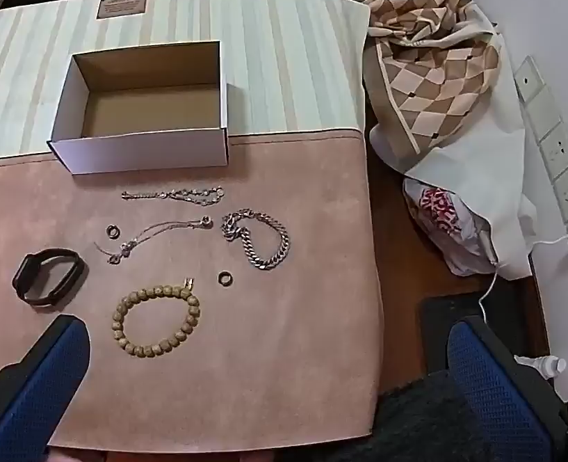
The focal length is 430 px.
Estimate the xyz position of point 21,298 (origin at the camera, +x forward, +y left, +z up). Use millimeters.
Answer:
(356, 252, -70)

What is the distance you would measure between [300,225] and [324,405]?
0.575ft

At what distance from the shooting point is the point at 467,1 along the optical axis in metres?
0.89

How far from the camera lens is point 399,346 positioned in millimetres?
814

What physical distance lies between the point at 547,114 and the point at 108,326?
82.7cm

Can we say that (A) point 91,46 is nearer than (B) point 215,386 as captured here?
No

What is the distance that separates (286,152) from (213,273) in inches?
5.94

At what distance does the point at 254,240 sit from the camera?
0.41 metres

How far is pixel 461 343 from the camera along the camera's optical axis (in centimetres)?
10.2

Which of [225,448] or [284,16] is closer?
[225,448]

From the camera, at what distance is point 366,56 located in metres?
0.84

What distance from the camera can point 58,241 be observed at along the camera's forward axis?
15.70 inches

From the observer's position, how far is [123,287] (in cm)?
38.8

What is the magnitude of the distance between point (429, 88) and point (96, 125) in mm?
656

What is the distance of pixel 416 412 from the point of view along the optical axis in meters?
0.36

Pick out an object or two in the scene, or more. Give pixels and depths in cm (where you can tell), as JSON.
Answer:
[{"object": "open white cardboard box", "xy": [147, 147], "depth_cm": 39.2}, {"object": "black wristband", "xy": [47, 275], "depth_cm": 38.4}, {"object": "thick silver chain bracelet", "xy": [262, 242]}, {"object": "thin necklace", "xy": [151, 233]}, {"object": "thin silver chain", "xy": [172, 195]}, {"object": "socket strip", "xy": [560, 161], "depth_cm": 69.3}]

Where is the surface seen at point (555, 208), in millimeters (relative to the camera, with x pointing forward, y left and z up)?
(715, -529, 33)
